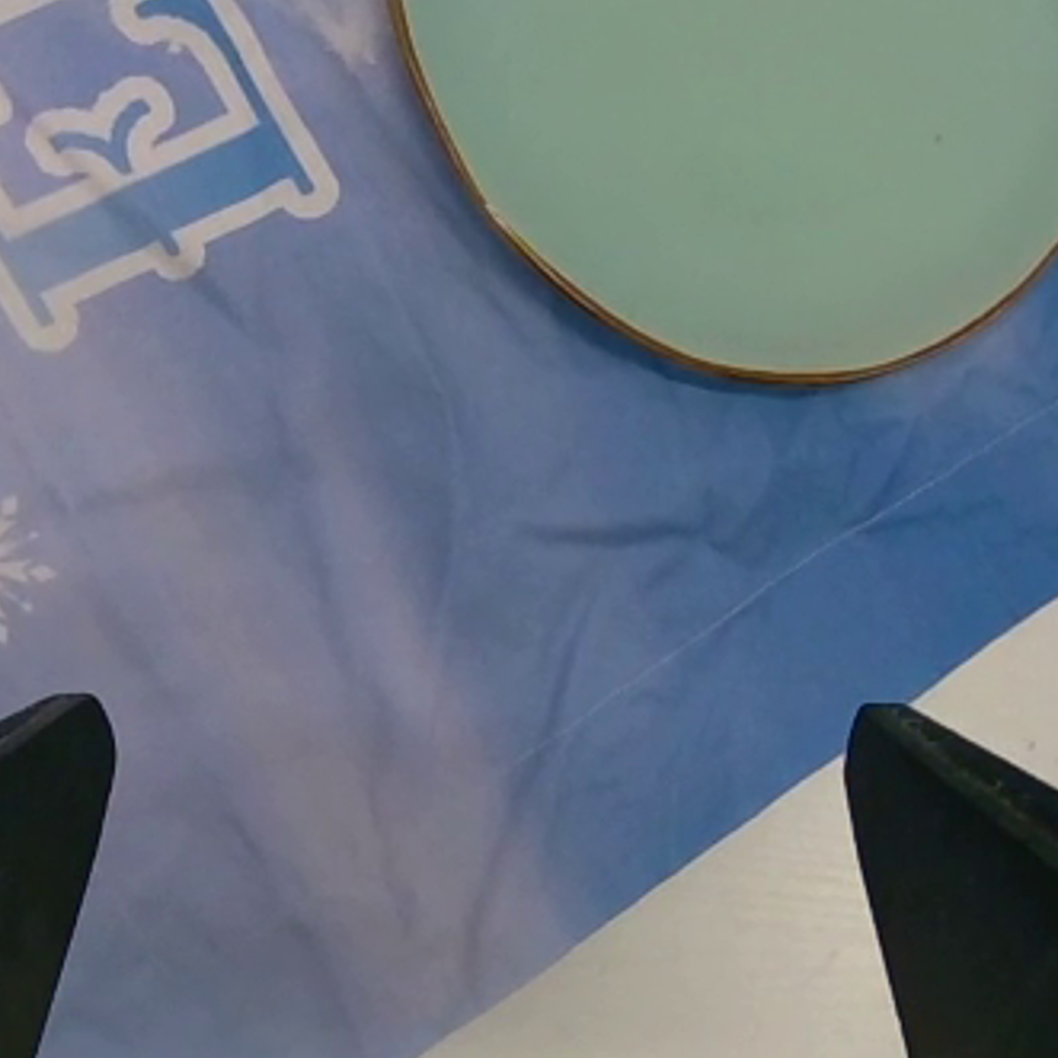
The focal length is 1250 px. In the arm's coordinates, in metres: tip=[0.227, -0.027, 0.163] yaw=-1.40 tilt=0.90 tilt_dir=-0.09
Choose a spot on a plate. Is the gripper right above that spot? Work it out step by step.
Plate: at (775, 65)
Where the gripper would land: (308, 640)
Gap right in the image ≈ 0.114 m
Gap up in the image ≈ 0.143 m
Image right, in the arm's axes = (cos(yaw), sin(yaw)) = (cos(-1.40), sin(-1.40)) = (0.170, -0.985)
Image up, in the arm's axes = (-sin(yaw), cos(yaw)) = (0.985, 0.170)
Move = gap right × image right + gap up × image up = 0.114 × (0.170, -0.985) + 0.143 × (0.985, 0.170) = (0.160, -0.088) m
Goal = tip + move = (0.227, -0.027) + (0.160, -0.088) = (0.387, -0.115) m
Length of the move = √(0.160² + (-0.088)²) = 0.183 m
Lined up (within 0.02 m)? 0.183 ≥ 0.02, so no
